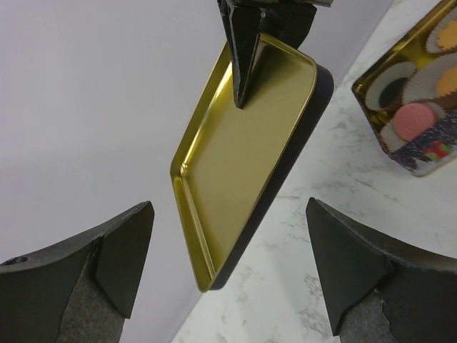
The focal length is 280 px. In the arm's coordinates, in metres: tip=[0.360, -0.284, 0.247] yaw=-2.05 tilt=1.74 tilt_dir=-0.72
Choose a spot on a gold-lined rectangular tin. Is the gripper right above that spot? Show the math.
Gold-lined rectangular tin: pixel (237, 153)
Spot straight below the gripper: right of the image
Error right in the image ≈ -0.011 m
Error up in the image ≈ 0.089 m
Image right, in the arm's axes = (cos(yaw), sin(yaw)) = (cos(-2.05), sin(-2.05)) = (-0.461, -0.887)
Image up, in the arm's axes = (-sin(yaw), cos(yaw)) = (0.887, -0.461)
Move = error right × image right + error up × image up = -0.011 × (-0.461, -0.887) + 0.089 × (0.887, -0.461) = (0.084, -0.031) m
Target = tip + move = (0.360, -0.284) + (0.084, -0.031) = (0.444, -0.315) m
Length of the move = √(0.084² + (-0.031)²) = 0.090 m
Lined up (within 0.02 m)? 0.090 ≥ 0.02, so no
